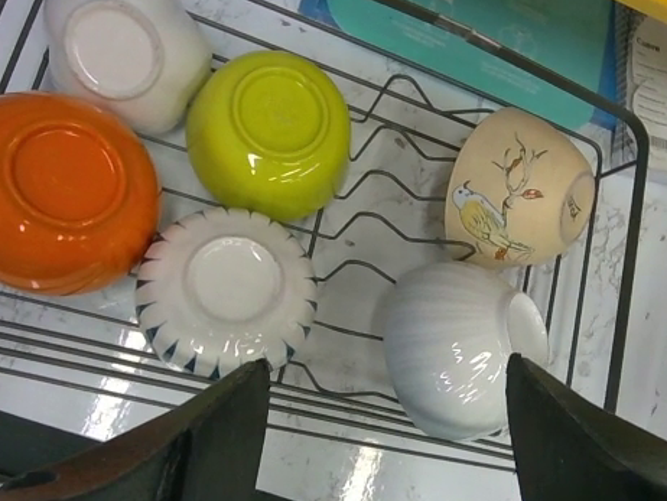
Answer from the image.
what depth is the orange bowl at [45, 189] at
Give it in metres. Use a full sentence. Seen from the camera, the orange bowl at [45, 189] lies at a depth of 0.28 metres.
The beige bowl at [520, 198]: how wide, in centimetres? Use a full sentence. Edge to edge, the beige bowl at [520, 198] spans 9 centimetres.
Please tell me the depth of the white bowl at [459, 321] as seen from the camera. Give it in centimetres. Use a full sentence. From the viewpoint of this photo, the white bowl at [459, 321] is 32 centimetres away.
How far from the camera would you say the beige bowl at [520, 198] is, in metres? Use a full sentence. The depth of the beige bowl at [520, 198] is 0.34 metres.
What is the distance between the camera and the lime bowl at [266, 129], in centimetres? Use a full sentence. In camera coordinates, the lime bowl at [266, 129] has a depth of 34 centimetres.
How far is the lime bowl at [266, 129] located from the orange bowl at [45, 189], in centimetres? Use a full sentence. The segment joining the lime bowl at [266, 129] and the orange bowl at [45, 189] has a length of 12 centimetres.
